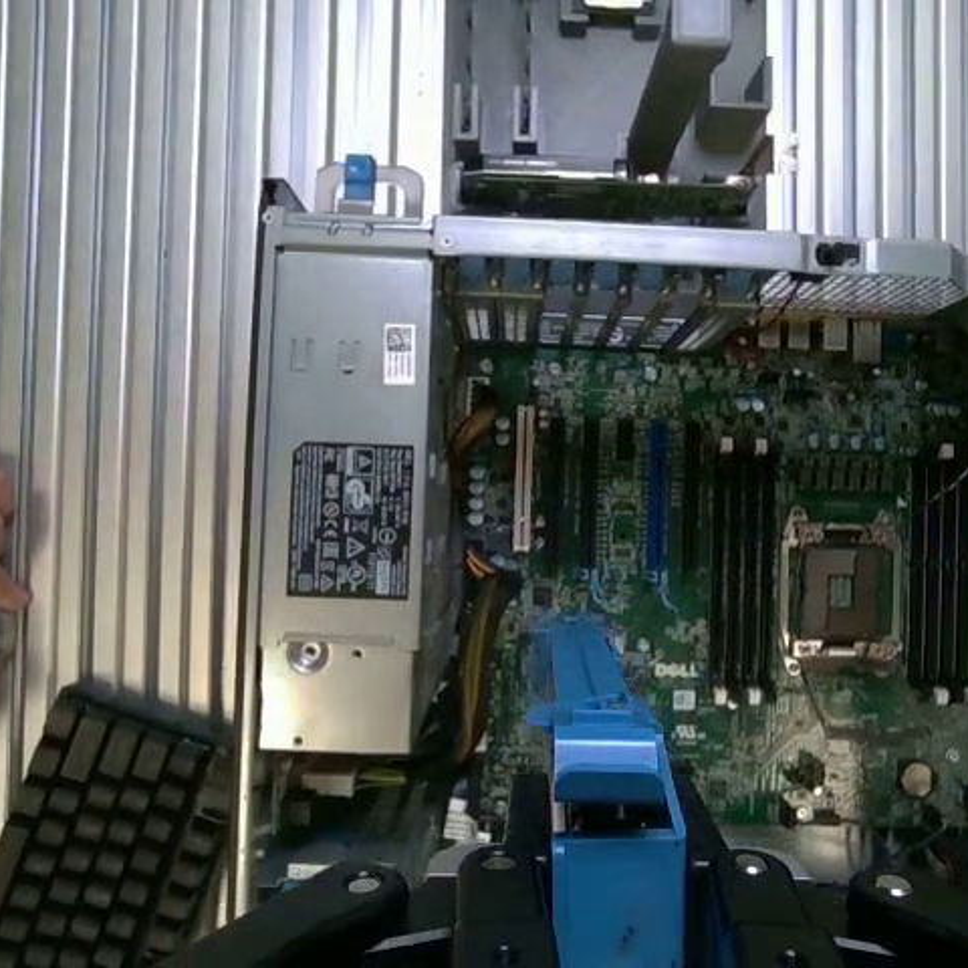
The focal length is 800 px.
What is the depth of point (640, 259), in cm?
33.2
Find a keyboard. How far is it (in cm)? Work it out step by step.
Pixel: (99, 837)
Edges: (9, 816), (204, 893)
Apparent span = √((204 - 9)² + (893 - 816)²) = 210 px
True span ≈ 12.0 cm
Depth = focal length · true span / apparent span = 800 · 12.0 / 210 = 45.7 cm
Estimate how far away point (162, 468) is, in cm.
48.8
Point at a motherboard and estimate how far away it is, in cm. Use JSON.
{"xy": [706, 545], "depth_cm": 48.1}
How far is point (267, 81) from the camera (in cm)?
49.7
